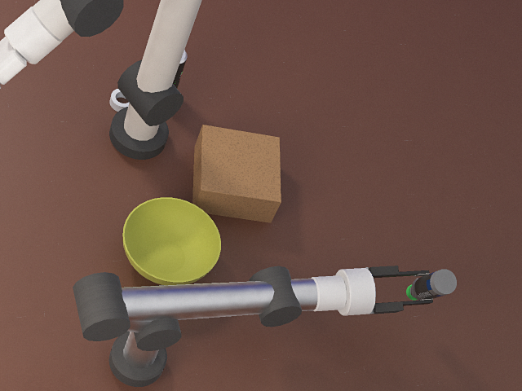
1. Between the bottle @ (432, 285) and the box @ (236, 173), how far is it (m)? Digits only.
0.45
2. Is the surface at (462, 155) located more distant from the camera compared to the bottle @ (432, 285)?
Yes.
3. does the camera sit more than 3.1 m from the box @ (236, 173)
No.
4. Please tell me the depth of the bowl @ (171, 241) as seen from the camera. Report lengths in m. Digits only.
1.97
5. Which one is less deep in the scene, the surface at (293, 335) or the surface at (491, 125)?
surface at (293, 335)
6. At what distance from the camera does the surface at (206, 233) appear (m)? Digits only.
1.96
